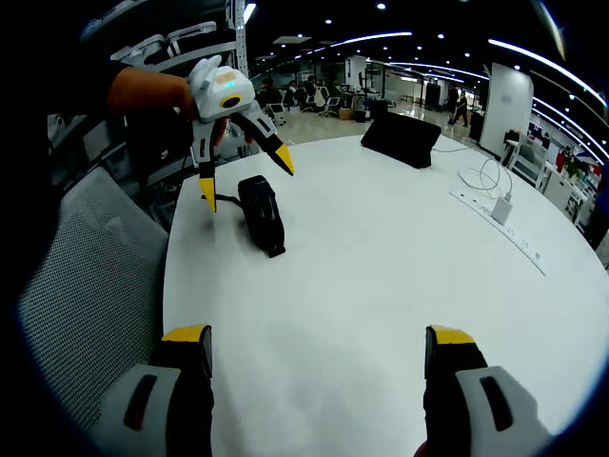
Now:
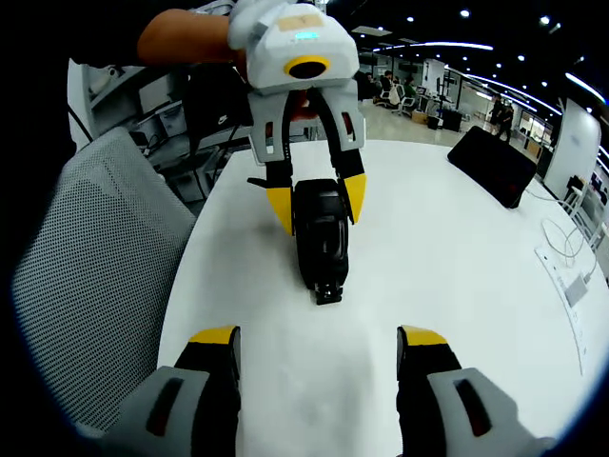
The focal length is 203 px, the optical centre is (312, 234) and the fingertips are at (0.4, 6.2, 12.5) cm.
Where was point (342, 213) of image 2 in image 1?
[271, 191]
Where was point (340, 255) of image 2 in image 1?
[274, 218]
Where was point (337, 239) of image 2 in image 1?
[269, 207]
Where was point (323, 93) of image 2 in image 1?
[242, 114]
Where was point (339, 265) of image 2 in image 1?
[276, 225]
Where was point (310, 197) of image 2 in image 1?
[248, 187]
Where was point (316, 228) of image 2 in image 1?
[255, 203]
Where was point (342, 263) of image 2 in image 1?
[278, 224]
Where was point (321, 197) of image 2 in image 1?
[255, 185]
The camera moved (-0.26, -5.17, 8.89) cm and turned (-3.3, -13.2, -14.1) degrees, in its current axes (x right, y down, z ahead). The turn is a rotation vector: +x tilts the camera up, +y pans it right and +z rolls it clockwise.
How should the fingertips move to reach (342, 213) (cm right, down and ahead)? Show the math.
In image 1: (271, 191)
Lens distortion: small
Without the rotation = (271, 191) rotated by (3.3, 13.2, 14.1) degrees = (331, 176)
Shift in y = 176 - 213 = -37 px
Pixels from centre = 176 - 234 = -58 px
Depth = (focal length · move down - pixels from centre · move ahead) / shift = (203 · (-5.17) - (-58) · 8.89) / (-37) = (-1049.51 - (-515.62)) / (-37) = -533.89 / (-37) = 14.4 cm
Right of the camera = (x - centre x) · depth / focal length = (342 - 312) · 14.4 / 203 = 2.1 cm
Down from the camera = (y - centre y) · depth / focal length = (213 - 234) · 14.4 / 203 = -1.5 cm
Offset = (right, down, depth) - fingertips = (2.1, -1.5, 14.4) - (0.4, 6.2, 12.5) = (1.7, -7.7, 1.9) cm
Would closing now pinch that exact spot? no
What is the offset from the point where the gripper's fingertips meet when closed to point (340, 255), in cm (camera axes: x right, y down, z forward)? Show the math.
In image 1: (274, 218)
Lens distortion: small
Without the rotation = (274, 218) rotated by (3.3, 13.2, 14.1) degrees = (327, 204)
Shift in y = 204 - 255 = -51 px
Pixels from centre = 204 - 234 = -30 px
Depth = (focal length · move down - pixels from centre · move ahead) / shift = (203 · (-5.17) - (-30) · 8.89) / (-51) = (-1049.51 - (-266.7)) / (-51) = -782.81 / (-51) = 15.3 cm
Right of the camera = (x - centre x) · depth / focal length = (340 - 312) · 15.3 / 203 = 2.1 cm
Down from the camera = (y - centre y) · depth / focal length = (255 - 234) · 15.3 / 203 = 1.6 cm
Offset = (right, down, depth) - fingertips = (2.1, 1.6, 15.3) - (0.4, 6.2, 12.5) = (1.7, -4.6, 2.8) cm
Would closing now pinch that exact spot? no
